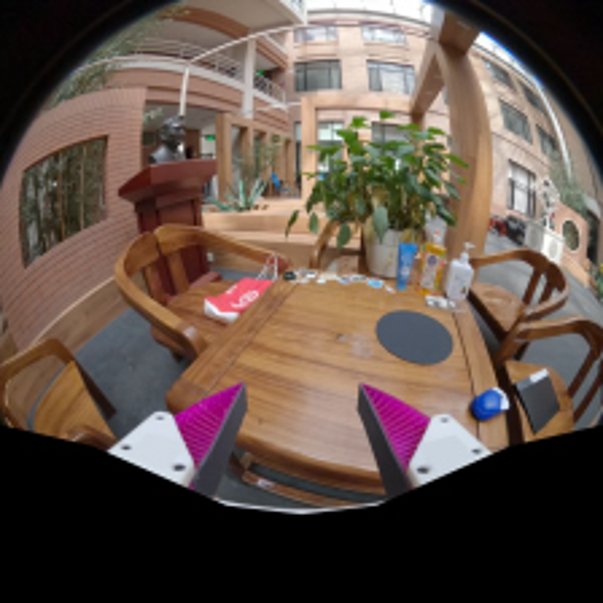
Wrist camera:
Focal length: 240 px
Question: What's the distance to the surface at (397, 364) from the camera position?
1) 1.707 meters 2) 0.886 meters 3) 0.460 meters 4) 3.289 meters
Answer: 3

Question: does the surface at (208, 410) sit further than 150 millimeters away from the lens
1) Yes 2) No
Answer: 2

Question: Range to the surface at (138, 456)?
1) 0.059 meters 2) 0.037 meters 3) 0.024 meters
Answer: 1

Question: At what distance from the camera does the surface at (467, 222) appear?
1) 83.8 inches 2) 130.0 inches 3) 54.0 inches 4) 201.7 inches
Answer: 3

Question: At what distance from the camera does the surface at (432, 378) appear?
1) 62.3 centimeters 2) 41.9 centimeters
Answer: 2

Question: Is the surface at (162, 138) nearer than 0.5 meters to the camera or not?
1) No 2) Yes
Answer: 1

